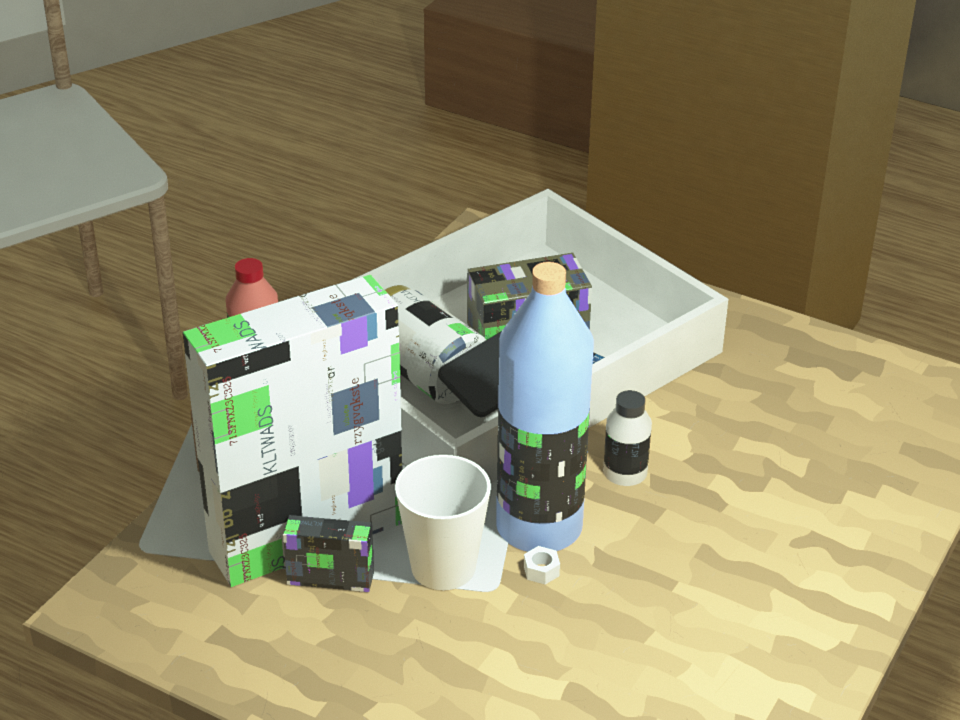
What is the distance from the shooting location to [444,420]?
190.3cm

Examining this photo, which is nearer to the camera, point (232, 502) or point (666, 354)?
point (232, 502)

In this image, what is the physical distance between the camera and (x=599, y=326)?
204.0 centimetres

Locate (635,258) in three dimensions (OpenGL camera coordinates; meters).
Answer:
(0.181, 0.118, -2.044)

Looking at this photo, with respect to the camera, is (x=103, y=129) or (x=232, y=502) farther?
(x=103, y=129)

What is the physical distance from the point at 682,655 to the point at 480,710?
7.91 inches

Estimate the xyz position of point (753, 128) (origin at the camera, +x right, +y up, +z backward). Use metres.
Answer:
(0.442, 0.374, -2.833)

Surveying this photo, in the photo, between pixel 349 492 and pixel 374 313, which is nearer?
pixel 374 313

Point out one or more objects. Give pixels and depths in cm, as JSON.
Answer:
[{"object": "bottle", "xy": [543, 417], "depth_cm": 163.8}]

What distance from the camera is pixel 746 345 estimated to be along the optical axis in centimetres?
202.0

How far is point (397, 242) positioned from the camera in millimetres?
3596

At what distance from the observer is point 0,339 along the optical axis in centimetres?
332.6

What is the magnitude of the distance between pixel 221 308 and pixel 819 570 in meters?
1.90

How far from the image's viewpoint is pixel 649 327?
2039mm

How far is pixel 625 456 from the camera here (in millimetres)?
1803

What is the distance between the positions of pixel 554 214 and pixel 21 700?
1.15m

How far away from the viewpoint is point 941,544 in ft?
5.78

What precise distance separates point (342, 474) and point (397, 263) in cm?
38.9
